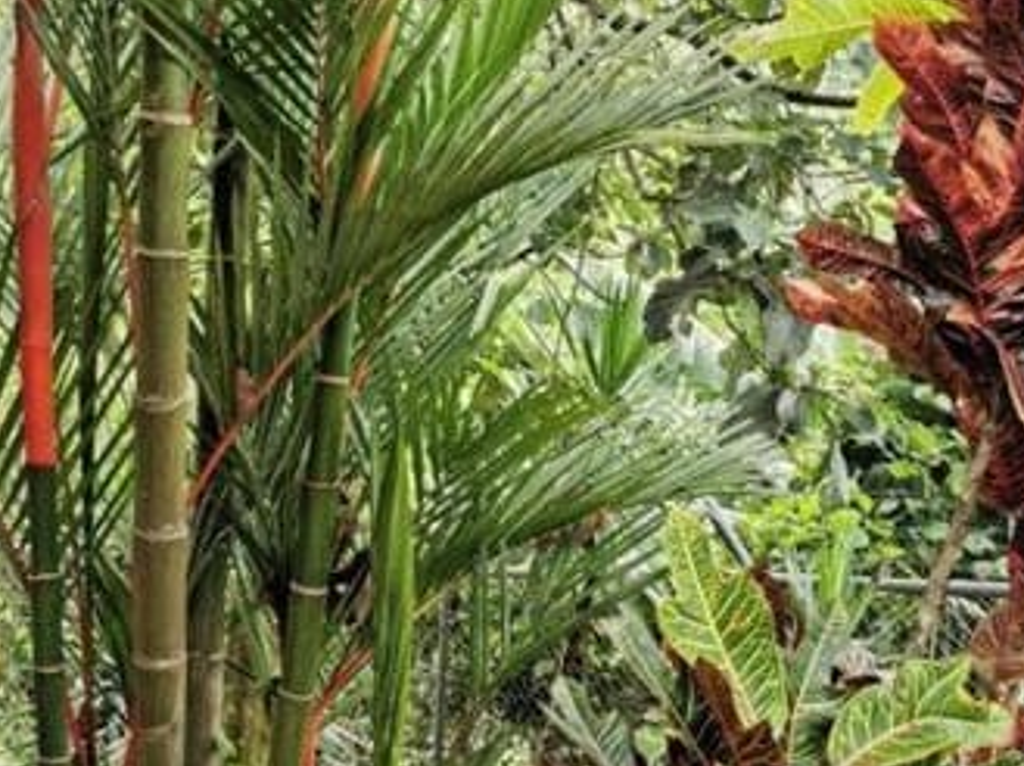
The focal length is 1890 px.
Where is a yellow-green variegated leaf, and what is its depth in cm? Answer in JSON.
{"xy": [838, 20], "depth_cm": 250.5}
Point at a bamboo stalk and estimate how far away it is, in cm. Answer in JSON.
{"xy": [38, 179], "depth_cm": 271.0}
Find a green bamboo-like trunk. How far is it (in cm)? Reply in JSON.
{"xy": [163, 403], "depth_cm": 252.5}
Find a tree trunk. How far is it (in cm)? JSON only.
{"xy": [294, 686], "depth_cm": 264.9}
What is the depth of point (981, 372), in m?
2.345
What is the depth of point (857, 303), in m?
2.397
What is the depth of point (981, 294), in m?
2.288
